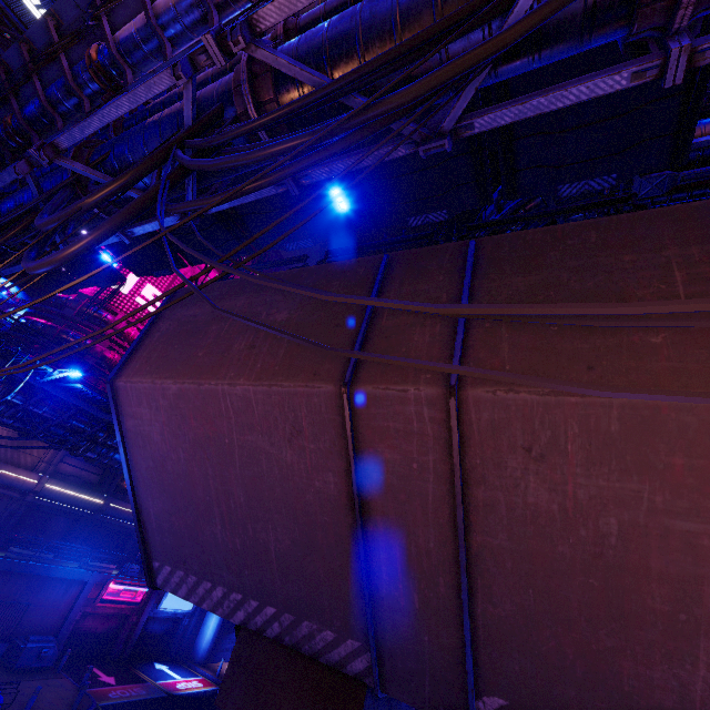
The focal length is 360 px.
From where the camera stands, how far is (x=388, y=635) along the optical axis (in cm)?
522

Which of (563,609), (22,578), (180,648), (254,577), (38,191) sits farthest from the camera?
(180,648)

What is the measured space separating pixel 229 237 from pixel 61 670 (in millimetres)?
27189

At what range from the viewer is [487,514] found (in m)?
4.21

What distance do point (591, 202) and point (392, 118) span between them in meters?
4.07

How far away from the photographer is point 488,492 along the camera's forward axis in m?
4.16

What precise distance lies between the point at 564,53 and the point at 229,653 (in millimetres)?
41888

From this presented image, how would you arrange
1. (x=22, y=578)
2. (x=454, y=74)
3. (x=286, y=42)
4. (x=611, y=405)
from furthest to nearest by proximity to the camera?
(x=22, y=578) → (x=286, y=42) → (x=611, y=405) → (x=454, y=74)

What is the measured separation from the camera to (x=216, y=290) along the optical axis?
8023 mm

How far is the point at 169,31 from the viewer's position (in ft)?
25.7

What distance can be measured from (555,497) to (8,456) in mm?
34149

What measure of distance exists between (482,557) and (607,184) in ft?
32.9

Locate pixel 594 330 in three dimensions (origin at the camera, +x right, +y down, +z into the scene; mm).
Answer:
(2619, -273, 3889)

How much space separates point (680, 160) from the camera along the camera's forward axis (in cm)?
855

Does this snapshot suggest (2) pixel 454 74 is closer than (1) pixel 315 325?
Yes

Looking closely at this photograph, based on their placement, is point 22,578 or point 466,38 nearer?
point 466,38

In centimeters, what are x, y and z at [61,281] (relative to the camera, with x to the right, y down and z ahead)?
(-1804, -454, 2183)

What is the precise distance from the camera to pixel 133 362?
7629 millimetres

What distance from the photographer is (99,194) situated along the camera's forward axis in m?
5.48

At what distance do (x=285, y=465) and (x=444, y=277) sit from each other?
379 centimetres

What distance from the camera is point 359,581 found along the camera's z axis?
17.4ft

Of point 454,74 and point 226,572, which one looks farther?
point 226,572

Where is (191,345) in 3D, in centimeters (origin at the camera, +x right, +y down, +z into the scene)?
(-326, -19, 707)
